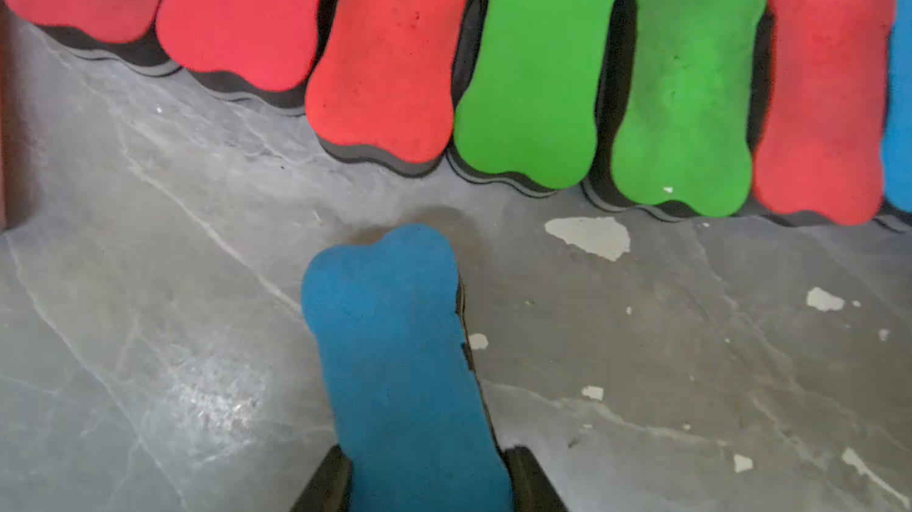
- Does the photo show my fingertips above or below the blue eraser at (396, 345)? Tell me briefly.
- In the photo, the fingertips are below the blue eraser at (396, 345).
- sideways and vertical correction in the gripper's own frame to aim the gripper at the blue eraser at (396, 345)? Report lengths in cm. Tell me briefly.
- Shift 0.7 centimetres to the left and 2.4 centimetres up.
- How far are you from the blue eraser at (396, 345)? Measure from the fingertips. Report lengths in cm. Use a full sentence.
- Right now, the blue eraser at (396, 345) is 2.8 centimetres from the gripper tips.
